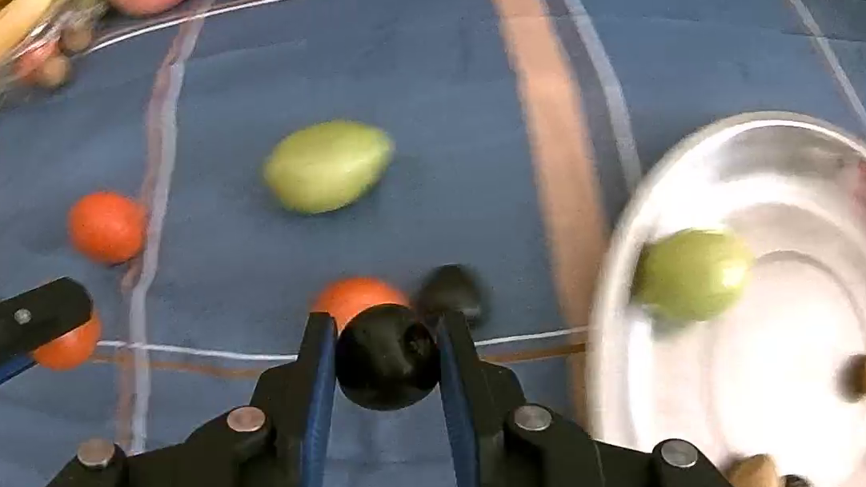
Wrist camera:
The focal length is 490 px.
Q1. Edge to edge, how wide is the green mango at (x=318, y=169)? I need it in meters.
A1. 0.037 meters

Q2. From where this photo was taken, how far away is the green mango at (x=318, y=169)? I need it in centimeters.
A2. 20.1 centimeters

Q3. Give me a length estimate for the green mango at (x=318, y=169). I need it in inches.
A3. 2.2 inches

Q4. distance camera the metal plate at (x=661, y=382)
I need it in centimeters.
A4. 16.6 centimeters

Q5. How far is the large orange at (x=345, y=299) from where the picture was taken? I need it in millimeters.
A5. 177 millimeters

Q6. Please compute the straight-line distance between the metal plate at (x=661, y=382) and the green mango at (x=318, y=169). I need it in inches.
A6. 6.6 inches

